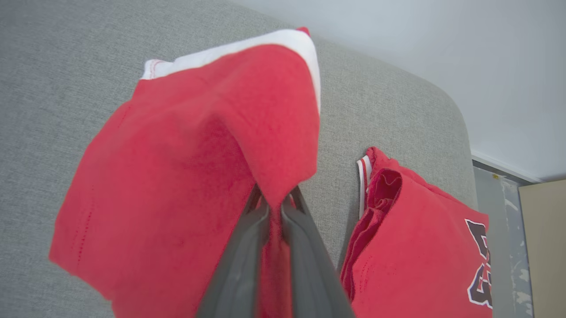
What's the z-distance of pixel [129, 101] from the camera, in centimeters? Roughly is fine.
19 centimeters
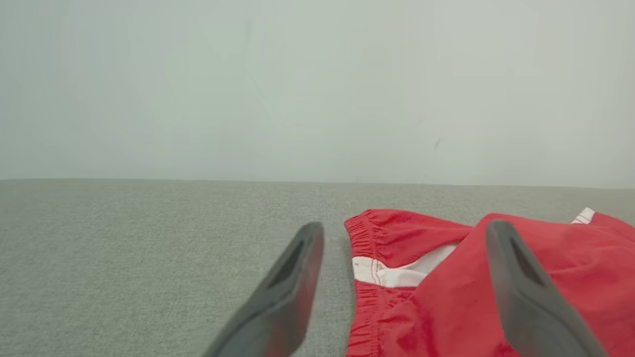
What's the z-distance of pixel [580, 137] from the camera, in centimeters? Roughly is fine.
61 centimeters
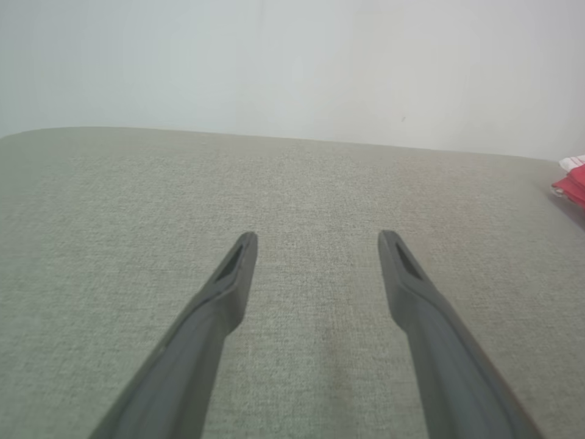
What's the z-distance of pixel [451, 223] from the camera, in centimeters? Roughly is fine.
24 centimeters
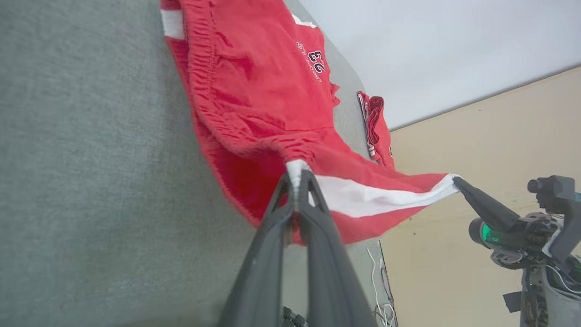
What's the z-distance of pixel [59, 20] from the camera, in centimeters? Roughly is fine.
13 centimeters
